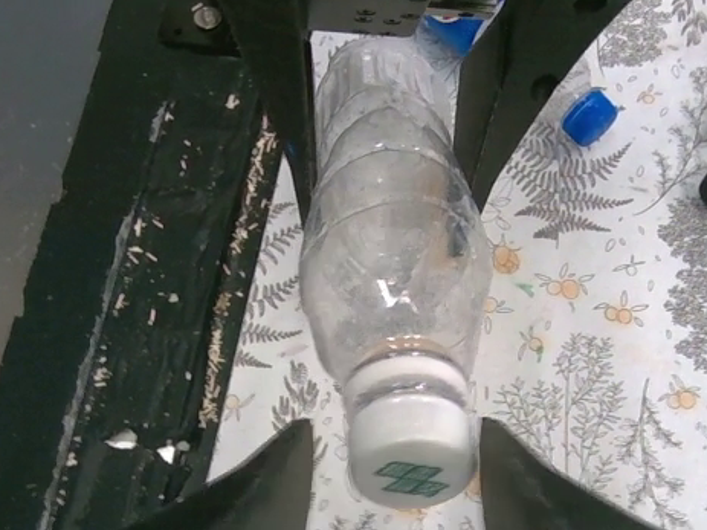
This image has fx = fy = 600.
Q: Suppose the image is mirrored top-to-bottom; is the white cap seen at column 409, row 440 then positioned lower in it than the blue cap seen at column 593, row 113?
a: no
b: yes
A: a: no
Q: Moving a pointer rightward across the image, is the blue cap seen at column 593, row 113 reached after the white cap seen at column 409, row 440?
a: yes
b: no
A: a: yes
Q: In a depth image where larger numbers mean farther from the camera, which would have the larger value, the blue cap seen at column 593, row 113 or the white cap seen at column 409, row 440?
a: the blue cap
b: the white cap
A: a: the blue cap
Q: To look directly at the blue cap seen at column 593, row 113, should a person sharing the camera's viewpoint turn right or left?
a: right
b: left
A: a: right
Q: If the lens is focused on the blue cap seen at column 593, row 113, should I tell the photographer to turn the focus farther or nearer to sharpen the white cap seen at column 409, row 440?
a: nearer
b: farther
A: a: nearer
